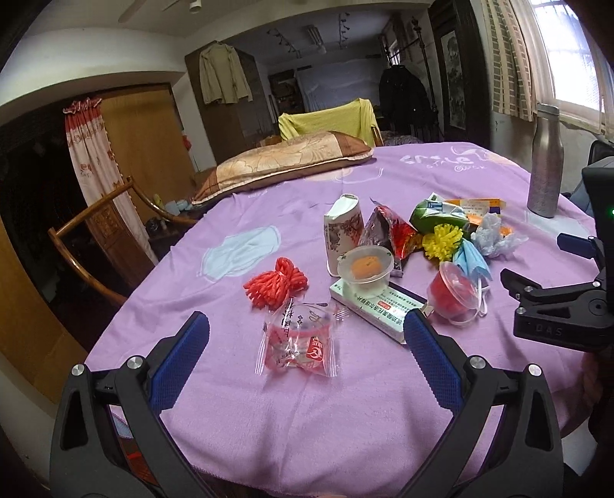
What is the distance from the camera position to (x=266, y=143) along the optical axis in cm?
206.3

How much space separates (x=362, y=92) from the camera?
162.86 inches

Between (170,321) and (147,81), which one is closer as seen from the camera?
(170,321)

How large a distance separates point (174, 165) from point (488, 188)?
8.409 ft

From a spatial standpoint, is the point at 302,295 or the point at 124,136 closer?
the point at 302,295

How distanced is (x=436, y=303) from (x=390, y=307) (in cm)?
4.5

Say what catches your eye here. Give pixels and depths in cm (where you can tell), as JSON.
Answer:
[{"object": "wooden chair", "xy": [96, 230]}, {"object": "jelly cup", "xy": [367, 266], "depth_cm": 22.4}, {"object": "purple tablecloth", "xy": [307, 402], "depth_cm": 16.2}, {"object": "paper cup", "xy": [344, 231], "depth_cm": 27.0}, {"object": "medicine box", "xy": [378, 308], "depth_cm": 21.2}]

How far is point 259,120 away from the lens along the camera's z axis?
2680 mm

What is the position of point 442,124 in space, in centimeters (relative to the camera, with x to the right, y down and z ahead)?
(133.1, -120.7, 182.9)

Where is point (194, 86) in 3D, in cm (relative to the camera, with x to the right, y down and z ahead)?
(-120.9, -171.9, 188.5)

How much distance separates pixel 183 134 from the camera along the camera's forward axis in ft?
7.24

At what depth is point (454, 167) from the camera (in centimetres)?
51.7

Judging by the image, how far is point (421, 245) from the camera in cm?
29.3

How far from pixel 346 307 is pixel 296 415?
127 millimetres

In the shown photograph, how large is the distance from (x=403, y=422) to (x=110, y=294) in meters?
0.85

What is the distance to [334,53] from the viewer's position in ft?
12.11

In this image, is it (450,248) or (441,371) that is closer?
(441,371)

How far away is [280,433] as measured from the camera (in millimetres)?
138
